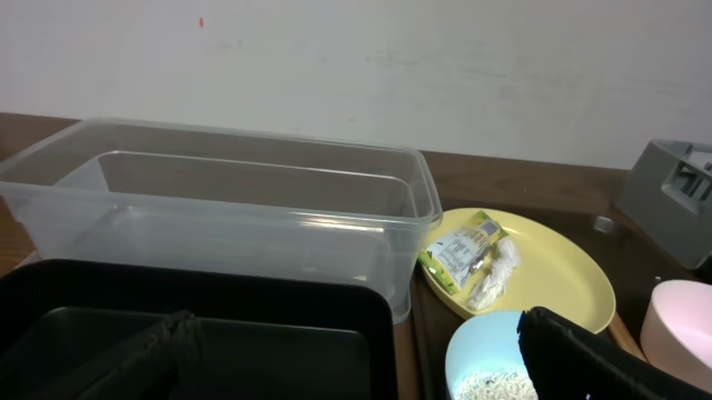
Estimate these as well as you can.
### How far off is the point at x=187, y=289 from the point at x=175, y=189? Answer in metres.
0.160 metres or so.

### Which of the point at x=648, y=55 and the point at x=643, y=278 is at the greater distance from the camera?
The farther one is the point at x=648, y=55.

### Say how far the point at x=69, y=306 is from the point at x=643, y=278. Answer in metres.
I'd say 0.542 metres.

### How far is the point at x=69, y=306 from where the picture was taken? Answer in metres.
The camera is 0.277 metres from the point at x=69, y=306.

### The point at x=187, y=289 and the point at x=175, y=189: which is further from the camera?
The point at x=175, y=189, by depth.

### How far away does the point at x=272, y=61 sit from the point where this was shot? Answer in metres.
I'd estimate 0.539 metres.

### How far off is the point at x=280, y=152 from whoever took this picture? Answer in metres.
The depth is 0.369 metres.

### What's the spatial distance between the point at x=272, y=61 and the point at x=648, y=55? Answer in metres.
My estimate is 0.579 metres.

